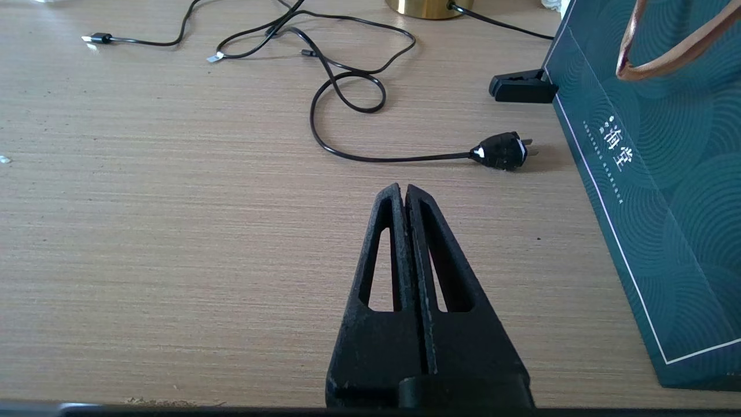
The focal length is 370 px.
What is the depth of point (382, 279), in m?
0.27
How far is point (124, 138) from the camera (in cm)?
35.2
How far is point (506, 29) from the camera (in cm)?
49.6
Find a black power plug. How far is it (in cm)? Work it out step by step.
Position in the image: (500, 152)
Edge pixels: (474, 160), (526, 146)
Size in the image = sqrt((526 - 474)^2 + (160 - 146)^2) = 54 px
Physical size: about 5.2 cm
Distance from the camera = focal length * physical size / size in the image = 370 * 5.2 / 54 = 35.6 cm
